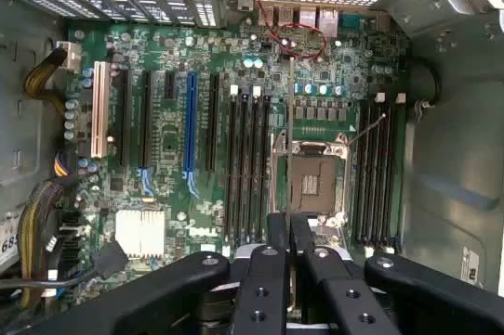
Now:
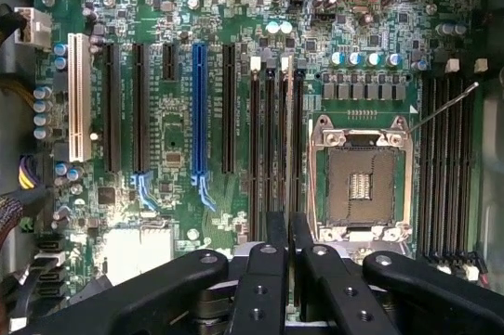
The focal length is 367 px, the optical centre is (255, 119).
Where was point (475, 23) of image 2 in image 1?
[401, 65]
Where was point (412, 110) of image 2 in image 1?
[351, 129]
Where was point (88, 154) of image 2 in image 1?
[105, 152]
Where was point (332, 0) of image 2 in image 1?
[293, 45]
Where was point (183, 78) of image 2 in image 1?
[179, 97]
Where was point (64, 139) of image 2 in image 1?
[86, 140]
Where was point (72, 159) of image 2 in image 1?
[93, 155]
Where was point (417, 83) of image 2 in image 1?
[356, 108]
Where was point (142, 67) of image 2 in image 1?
[149, 88]
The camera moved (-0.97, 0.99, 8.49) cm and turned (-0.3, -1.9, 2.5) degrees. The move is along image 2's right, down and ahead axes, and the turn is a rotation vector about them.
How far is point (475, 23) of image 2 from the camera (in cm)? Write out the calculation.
In image 1: (401, 65)
Lens distortion: small
Corrected for the turn = (401, 65) rotated by (0.3, 1.9, -2.5) degrees = (413, 56)
Shift in x = 413 - 475 = -62 px
Pixels from centre = 413 - 255 = 158 px
Depth = (focal length * move right - pixels from centre * move ahead) / shift = (367 * (-0.97) - 158 * 8.49) / (-62) = (-355.99 - 1341.42) / (-62) = -1697.41 / (-62) = 27.4 cm
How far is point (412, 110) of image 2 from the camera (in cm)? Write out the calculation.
In image 1: (351, 129)
Lens distortion: small
Corrected for the turn = (351, 129) rotated by (0.3, 1.9, -2.5) degrees = (364, 123)
Shift in x = 364 - 412 = -48 px
Pixels from centre = 364 - 255 = 109 px
Depth = (focal length * move right - pixels from centre * move ahead) / shift = (367 * (-0.97) - 109 * 8.49) / (-48) = (-355.99 - 925.41) / (-48) = -1281.4 / (-48) = 26.7 cm
